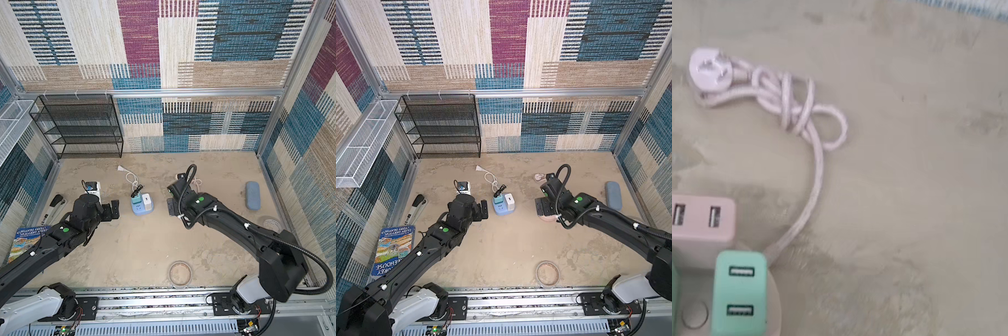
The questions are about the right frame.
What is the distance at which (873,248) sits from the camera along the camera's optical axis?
0.934ft

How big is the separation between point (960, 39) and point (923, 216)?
242mm

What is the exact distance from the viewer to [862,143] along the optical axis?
34.0cm

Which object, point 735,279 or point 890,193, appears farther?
point 890,193

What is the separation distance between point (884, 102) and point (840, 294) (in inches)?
7.48

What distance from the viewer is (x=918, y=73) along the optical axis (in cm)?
41.4

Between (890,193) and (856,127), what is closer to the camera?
(890,193)

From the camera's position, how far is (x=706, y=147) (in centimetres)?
29.6

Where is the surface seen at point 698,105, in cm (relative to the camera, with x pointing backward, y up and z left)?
(-31.7, 5.0, 12.3)

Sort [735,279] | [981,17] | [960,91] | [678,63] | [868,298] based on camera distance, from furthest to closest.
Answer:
1. [981,17]
2. [960,91]
3. [678,63]
4. [868,298]
5. [735,279]

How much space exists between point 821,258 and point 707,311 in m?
0.094

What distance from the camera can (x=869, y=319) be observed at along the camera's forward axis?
25.2 centimetres

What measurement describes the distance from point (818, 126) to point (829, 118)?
0.014 meters

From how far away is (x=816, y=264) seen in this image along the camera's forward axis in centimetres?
26.5

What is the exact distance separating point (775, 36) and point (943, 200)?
226 mm

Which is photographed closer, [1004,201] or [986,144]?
[1004,201]

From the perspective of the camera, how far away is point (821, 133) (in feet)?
1.097

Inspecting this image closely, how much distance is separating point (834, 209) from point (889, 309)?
8.2 centimetres

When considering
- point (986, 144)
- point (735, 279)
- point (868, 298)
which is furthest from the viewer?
point (986, 144)

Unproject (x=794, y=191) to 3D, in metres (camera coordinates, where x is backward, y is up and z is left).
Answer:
(-0.294, -0.019, 0.037)

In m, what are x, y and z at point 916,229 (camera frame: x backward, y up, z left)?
(-0.304, -0.048, -0.060)

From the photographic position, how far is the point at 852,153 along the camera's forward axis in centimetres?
33.1

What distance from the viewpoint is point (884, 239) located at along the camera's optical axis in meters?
0.291
